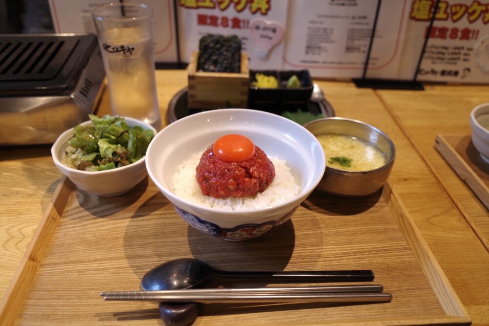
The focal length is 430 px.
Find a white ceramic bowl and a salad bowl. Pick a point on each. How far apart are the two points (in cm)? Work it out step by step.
White ceramic bowl: at (263, 138), depth ~ 43.4 cm
Salad bowl: at (101, 177), depth ~ 40.3 cm
Difference across the image ~ 15.8 cm
Depth difference = 43.4 - 40.3 = 3.1 cm
Distance = sqrt(difference across the image**2 + depth difference**2) = sqrt(15.8**2 + 3.1**2) = 16.1 cm
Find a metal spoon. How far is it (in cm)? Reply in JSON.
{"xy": [203, 271], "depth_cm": 35.1}
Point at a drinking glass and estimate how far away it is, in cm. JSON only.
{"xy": [129, 59], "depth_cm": 50.0}
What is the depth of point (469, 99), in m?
0.659
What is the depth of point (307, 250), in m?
0.387
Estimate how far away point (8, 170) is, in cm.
47.5
